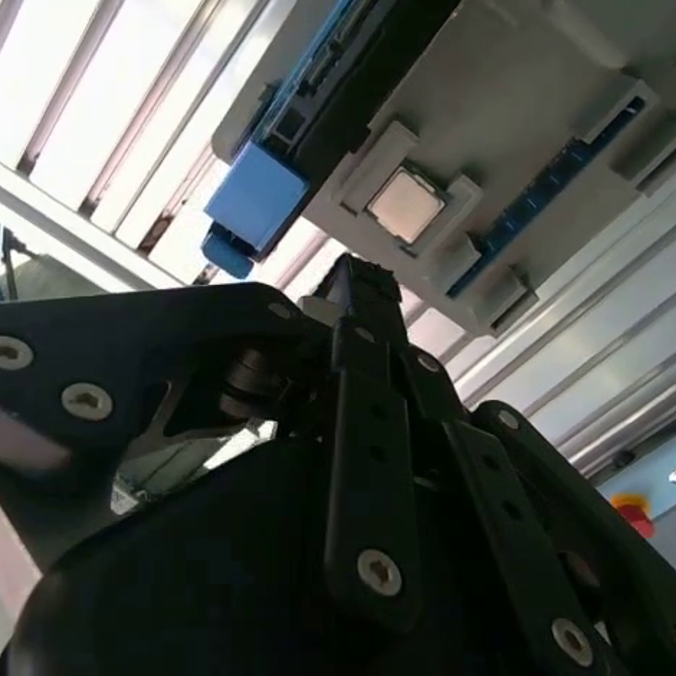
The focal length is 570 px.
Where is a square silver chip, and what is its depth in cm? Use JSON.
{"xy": [403, 203], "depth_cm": 31.4}
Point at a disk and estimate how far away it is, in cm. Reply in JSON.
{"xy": [253, 203], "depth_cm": 16.8}
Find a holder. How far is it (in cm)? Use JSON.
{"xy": [555, 102], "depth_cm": 29.1}
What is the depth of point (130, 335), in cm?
8.9
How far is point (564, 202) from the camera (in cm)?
31.8
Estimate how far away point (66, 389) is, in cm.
7.4
